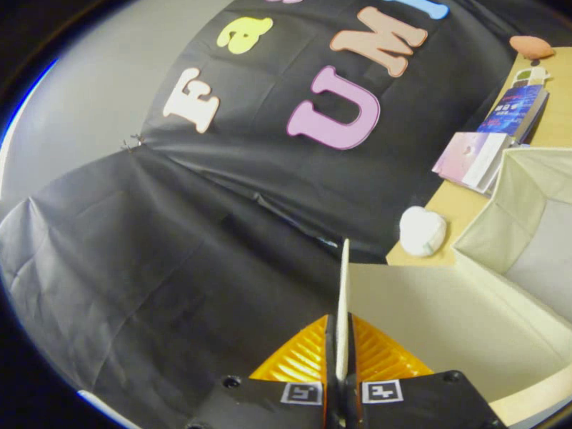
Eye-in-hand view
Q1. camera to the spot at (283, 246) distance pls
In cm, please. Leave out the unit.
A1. 82.7

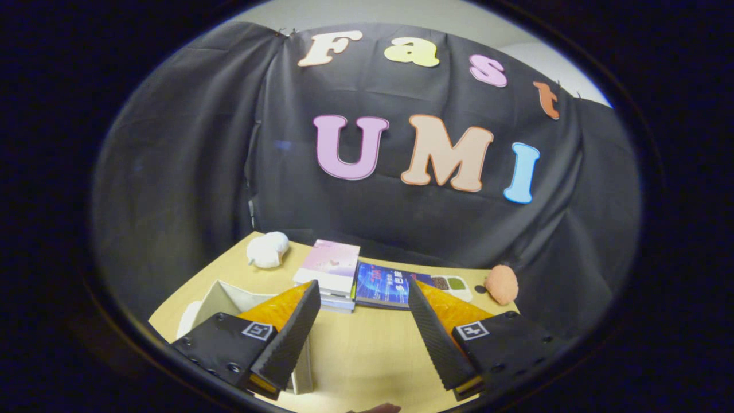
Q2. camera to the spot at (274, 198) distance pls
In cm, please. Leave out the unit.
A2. 84.2

